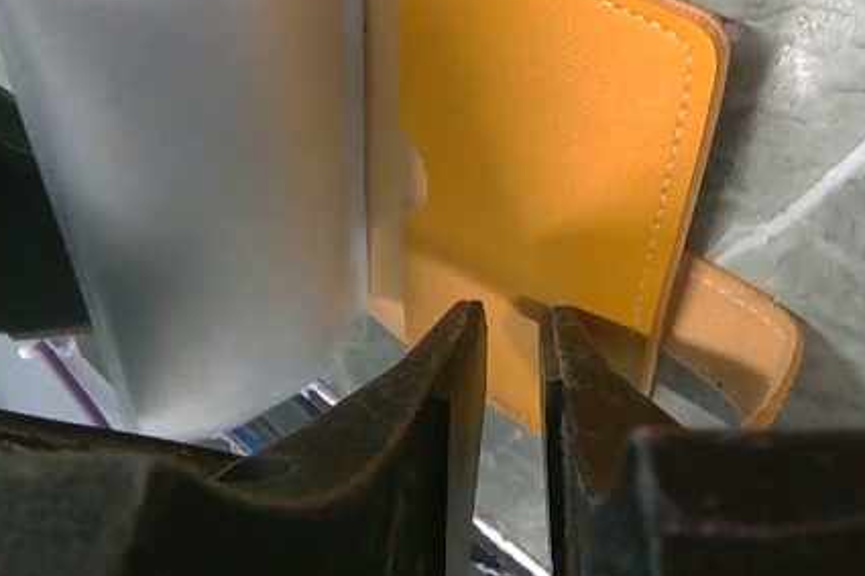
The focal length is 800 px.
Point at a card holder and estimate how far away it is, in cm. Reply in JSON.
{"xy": [184, 66], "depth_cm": 12.4}
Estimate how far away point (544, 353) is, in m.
0.133
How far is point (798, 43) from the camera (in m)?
0.103
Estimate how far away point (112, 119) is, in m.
0.123
